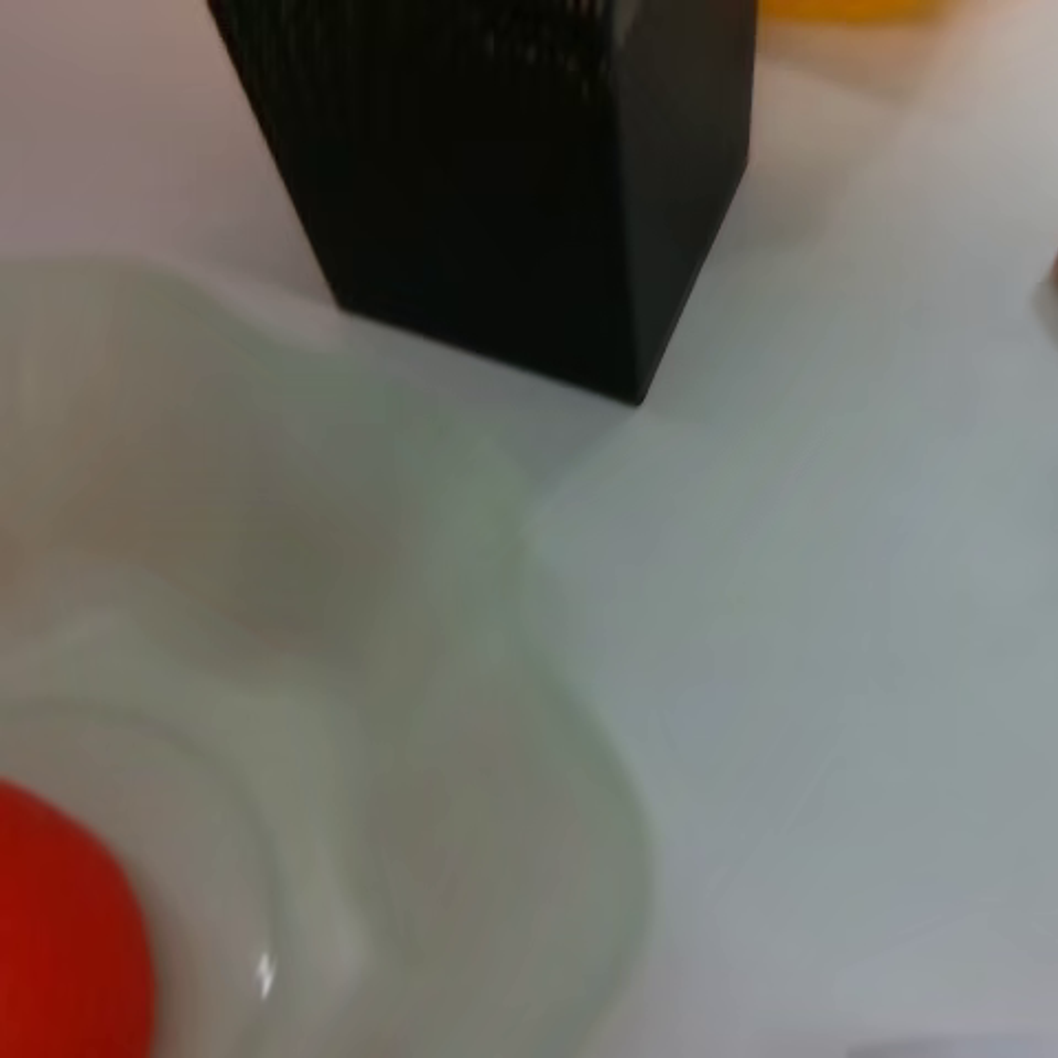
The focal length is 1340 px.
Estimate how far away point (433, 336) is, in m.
0.292
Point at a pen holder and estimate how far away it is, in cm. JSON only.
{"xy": [512, 175], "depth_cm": 22.7}
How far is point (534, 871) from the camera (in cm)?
21.2
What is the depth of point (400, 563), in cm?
24.0
